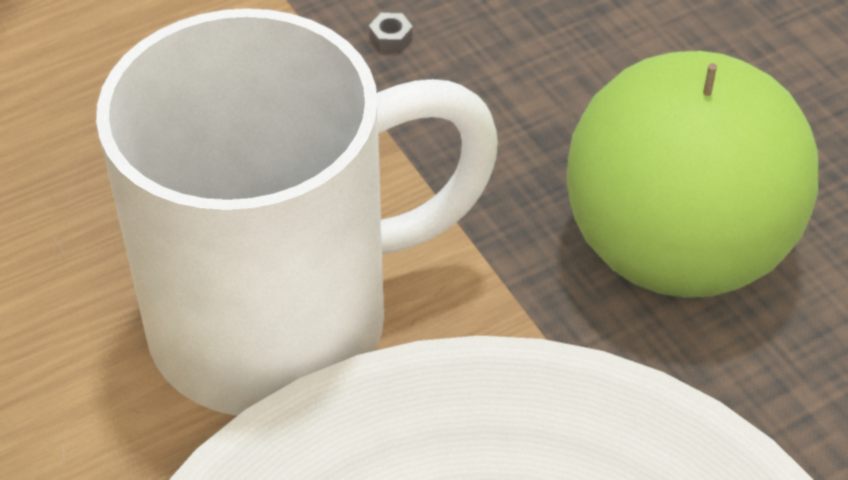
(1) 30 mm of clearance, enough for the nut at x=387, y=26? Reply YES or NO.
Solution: YES
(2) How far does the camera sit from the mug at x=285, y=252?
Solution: about 386 mm
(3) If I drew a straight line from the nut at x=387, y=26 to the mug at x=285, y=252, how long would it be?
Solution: about 172 mm
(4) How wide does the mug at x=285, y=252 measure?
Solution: about 106 mm
